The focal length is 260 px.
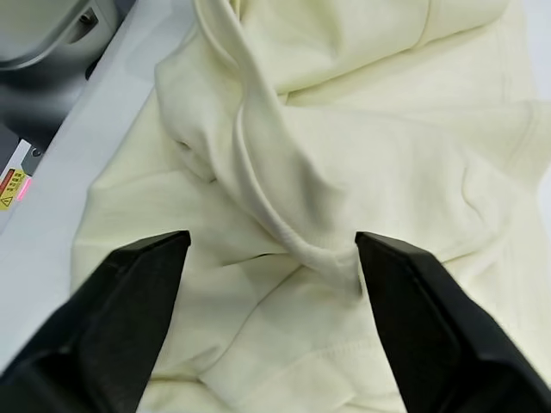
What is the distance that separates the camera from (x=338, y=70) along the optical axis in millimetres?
124

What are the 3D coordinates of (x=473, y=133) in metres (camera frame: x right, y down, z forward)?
(0.099, -0.043, 0.130)

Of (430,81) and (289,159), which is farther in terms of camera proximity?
(430,81)

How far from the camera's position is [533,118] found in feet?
0.43

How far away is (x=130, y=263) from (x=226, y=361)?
0.05m

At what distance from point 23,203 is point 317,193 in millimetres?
135

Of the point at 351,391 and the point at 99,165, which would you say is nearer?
the point at 351,391

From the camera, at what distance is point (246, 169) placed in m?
0.10

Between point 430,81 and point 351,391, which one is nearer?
point 351,391

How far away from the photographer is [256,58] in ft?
0.34

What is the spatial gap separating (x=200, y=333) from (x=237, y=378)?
20 mm

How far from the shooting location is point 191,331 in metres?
0.10

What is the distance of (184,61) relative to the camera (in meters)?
0.12

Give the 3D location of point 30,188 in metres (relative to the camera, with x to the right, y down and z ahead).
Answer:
(-0.116, -0.015, 0.124)

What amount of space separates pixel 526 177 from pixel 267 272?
0.445 ft

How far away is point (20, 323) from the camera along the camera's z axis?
0.10 meters

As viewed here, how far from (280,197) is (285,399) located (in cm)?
7.3

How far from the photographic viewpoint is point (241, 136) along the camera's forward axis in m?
0.10

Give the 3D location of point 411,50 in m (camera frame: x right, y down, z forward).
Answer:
(0.076, -0.094, 0.144)

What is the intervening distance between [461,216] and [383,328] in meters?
0.07

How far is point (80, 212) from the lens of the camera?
4.75 inches
